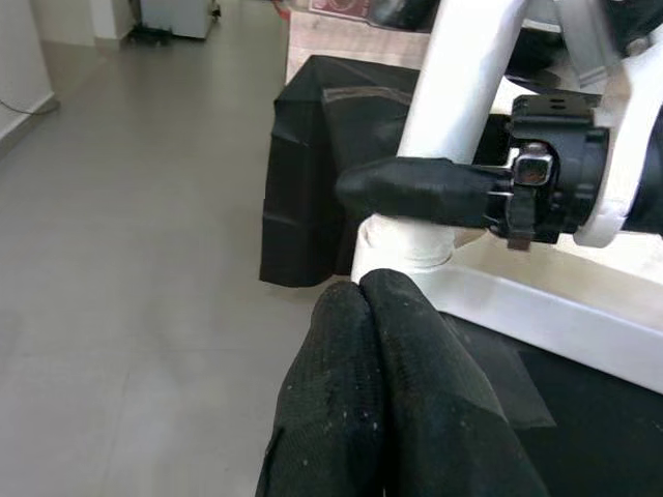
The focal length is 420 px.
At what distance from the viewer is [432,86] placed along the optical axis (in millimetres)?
170

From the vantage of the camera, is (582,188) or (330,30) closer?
(582,188)

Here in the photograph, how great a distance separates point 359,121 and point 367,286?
1.413ft

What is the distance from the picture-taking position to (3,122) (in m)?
1.391

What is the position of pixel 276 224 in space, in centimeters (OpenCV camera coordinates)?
(-12.4, -5.2, 90.1)

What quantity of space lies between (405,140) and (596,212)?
0.270 feet

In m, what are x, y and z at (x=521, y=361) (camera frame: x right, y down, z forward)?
(0.102, 0.062, 0.228)

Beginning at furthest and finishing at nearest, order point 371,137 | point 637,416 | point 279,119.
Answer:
point 279,119
point 371,137
point 637,416

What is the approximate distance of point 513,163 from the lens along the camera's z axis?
0.489 ft

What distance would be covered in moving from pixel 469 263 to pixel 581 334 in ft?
0.233

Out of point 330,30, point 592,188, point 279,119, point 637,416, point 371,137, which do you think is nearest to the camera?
point 592,188

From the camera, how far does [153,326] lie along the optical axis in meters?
0.976

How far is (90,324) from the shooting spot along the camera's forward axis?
0.959 m

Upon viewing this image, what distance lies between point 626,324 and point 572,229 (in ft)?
0.319

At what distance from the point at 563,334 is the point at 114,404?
87.9 centimetres

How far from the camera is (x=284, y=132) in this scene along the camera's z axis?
788 millimetres

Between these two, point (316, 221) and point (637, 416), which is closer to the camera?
point (637, 416)

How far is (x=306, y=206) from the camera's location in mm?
855

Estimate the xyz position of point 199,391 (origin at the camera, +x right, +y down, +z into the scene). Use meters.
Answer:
(-0.283, 0.302, 0.881)

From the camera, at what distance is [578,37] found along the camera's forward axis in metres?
0.140

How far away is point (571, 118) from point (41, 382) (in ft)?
3.395

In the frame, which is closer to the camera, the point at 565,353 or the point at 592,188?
the point at 592,188

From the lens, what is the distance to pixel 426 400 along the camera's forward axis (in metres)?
0.058
